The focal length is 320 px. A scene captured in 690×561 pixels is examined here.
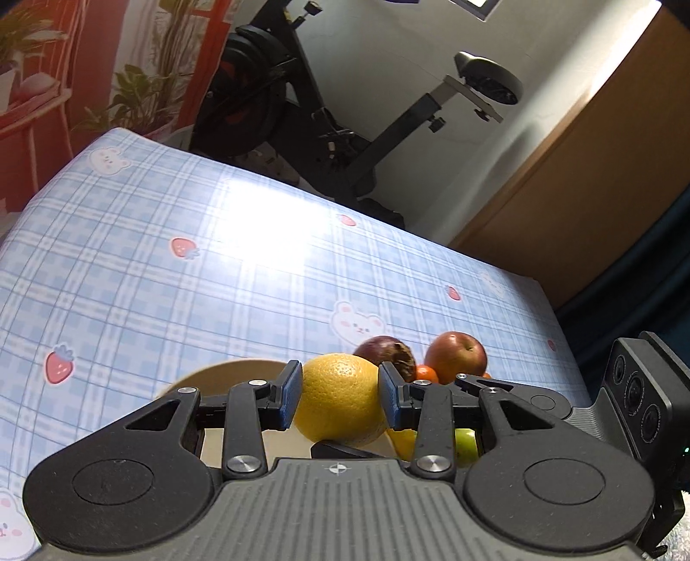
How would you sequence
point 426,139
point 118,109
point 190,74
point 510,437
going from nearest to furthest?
point 510,437 < point 118,109 < point 190,74 < point 426,139

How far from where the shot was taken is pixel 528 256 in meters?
0.636

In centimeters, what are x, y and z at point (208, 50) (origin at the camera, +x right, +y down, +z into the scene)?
(-36.6, -68.8, 67.3)

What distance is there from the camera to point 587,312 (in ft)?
2.004

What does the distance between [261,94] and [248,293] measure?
88.3 centimetres

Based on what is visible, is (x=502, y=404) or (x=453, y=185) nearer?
(x=502, y=404)

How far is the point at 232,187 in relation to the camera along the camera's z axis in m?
0.362

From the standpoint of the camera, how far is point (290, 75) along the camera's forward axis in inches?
32.39

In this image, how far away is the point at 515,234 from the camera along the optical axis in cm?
61.6

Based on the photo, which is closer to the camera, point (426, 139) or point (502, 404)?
point (502, 404)

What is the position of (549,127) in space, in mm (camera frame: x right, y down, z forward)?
(496, -382, 556)

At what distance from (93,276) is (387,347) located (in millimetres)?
256

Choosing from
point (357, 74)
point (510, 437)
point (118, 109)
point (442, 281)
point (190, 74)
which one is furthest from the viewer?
point (357, 74)

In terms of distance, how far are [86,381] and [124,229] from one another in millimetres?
153

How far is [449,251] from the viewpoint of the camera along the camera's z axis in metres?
0.529

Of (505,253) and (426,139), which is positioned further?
(426,139)

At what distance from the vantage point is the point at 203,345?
236 mm

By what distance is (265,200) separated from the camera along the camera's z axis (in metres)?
0.377

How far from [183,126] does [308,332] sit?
0.926 m

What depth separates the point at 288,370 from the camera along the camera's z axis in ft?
0.411

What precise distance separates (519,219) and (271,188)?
1.678ft

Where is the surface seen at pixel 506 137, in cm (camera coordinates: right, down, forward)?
(51.5, -46.6, 79.3)

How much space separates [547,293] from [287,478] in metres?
0.817
